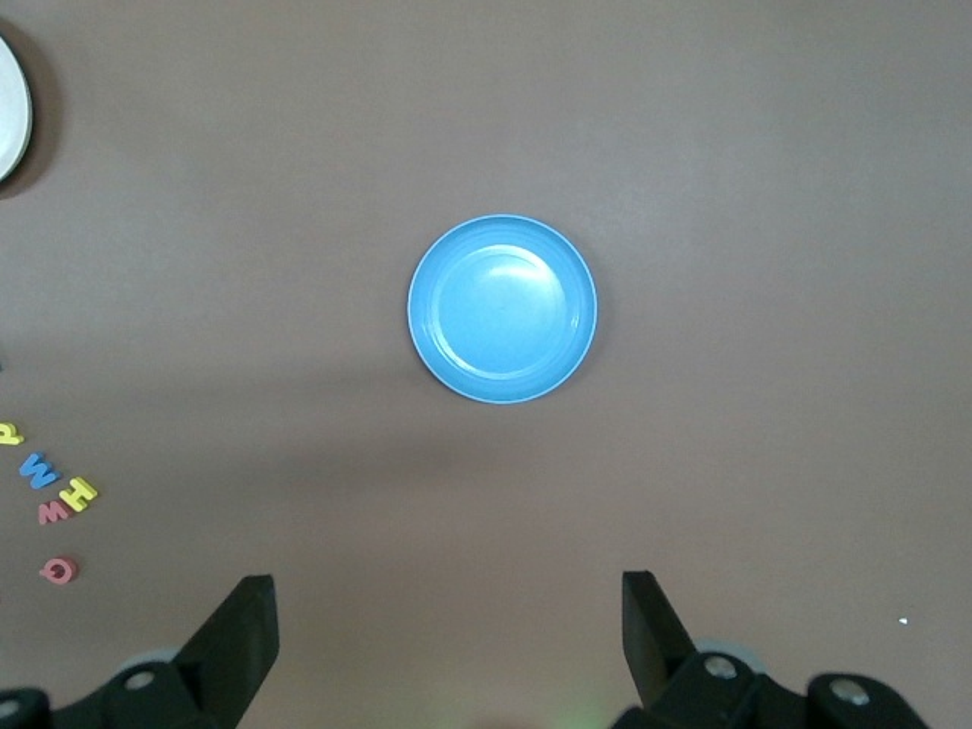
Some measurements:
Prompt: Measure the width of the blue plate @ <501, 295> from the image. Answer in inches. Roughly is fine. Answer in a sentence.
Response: The true width of the blue plate @ <501, 295> is 8 in.

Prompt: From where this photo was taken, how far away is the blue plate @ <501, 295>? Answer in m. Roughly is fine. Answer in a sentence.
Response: The camera sees the blue plate @ <501, 295> at a depth of 0.63 m.

